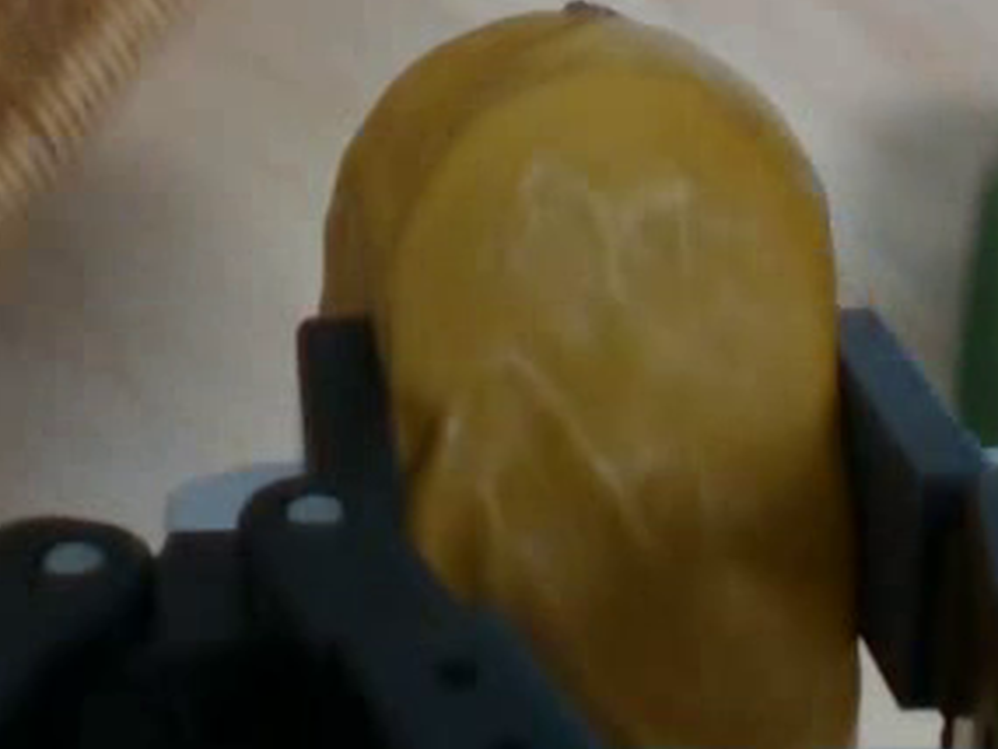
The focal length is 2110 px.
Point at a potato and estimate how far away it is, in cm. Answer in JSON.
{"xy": [621, 372], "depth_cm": 16.8}
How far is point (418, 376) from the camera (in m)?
0.172
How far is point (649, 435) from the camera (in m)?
0.167
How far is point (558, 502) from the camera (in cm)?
16.6
